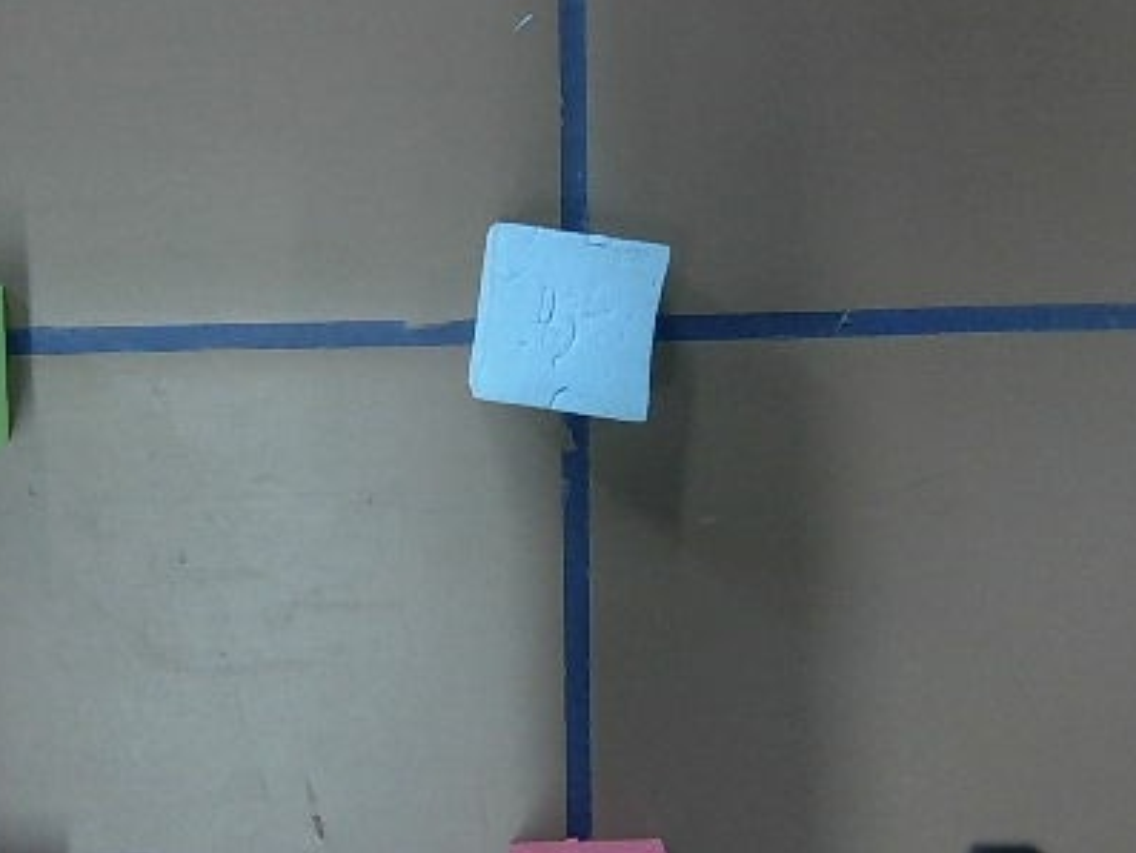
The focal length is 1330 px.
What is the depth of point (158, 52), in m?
0.49
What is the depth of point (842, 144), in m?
0.49
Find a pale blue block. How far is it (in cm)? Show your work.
Position in the image: (565, 330)
Edge pixels: (556, 411), (580, 232)
Size in pixels = √((580 − 556)² + (411 − 232)²) = 181 px
Actual size ≈ 6.0 cm
Depth = focal length × actual size ÷ size in pixels = 1330 × 6.0 ÷ 181 = 44.1 cm
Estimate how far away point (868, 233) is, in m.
0.49
